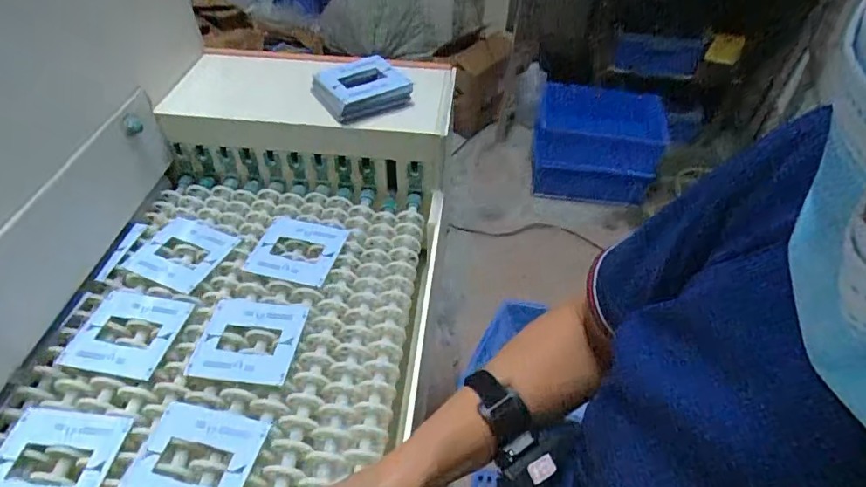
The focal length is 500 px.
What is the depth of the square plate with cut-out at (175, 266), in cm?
66.1
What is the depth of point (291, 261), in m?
0.667
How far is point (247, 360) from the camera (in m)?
0.565
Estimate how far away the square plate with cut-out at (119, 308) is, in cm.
57.2
